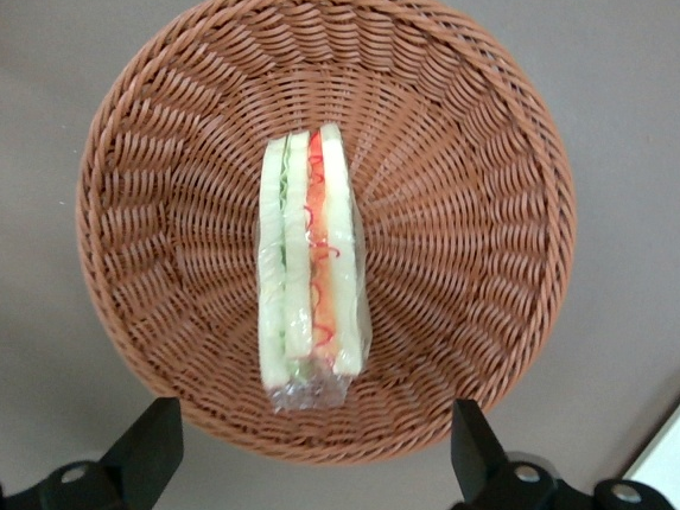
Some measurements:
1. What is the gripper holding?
Nothing
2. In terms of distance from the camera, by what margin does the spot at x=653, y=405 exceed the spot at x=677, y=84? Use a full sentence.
In this image, the spot at x=653, y=405 is behind the spot at x=677, y=84 by roughly 5.0 centimeters.
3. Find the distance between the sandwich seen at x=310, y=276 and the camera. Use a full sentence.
The camera sees the sandwich seen at x=310, y=276 at a depth of 22.6 centimeters.
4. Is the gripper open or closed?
Open
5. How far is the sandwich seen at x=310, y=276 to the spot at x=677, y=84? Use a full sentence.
The 3D distance between the sandwich seen at x=310, y=276 and the spot at x=677, y=84 comes to 26.5 centimeters.
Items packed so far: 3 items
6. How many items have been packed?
3 items have been packed so far.
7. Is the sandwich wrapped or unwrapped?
Wrapped in clear plastic
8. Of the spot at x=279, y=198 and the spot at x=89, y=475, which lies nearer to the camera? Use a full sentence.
Of the spot at x=279, y=198 and the spot at x=89, y=475, the camera is closer to the spot at x=89, y=475.
